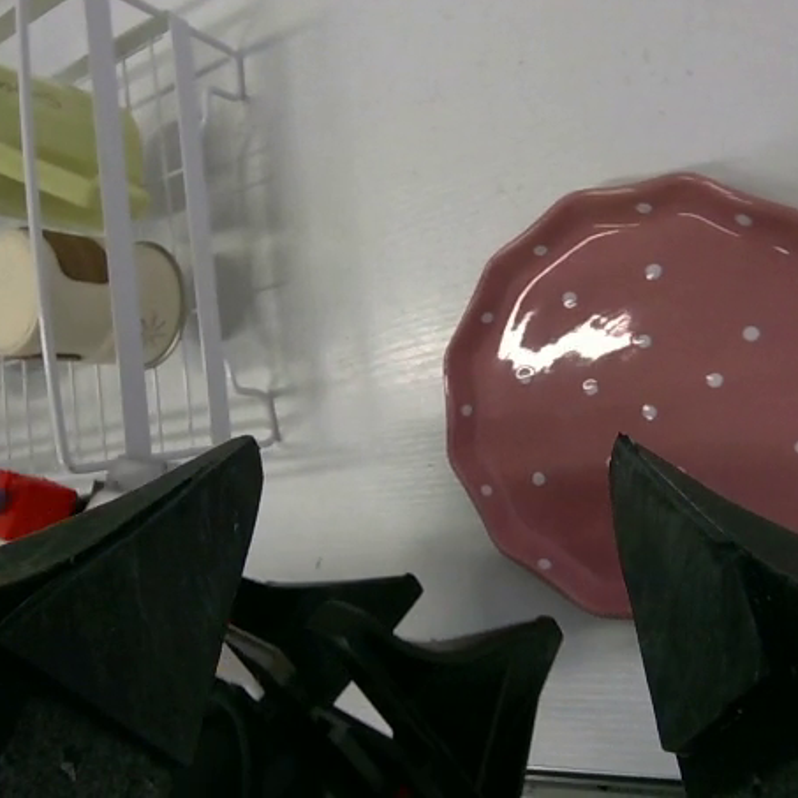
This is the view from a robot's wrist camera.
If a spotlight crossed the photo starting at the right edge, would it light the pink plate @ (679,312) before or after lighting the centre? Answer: before
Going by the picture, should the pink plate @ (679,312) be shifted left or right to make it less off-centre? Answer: left
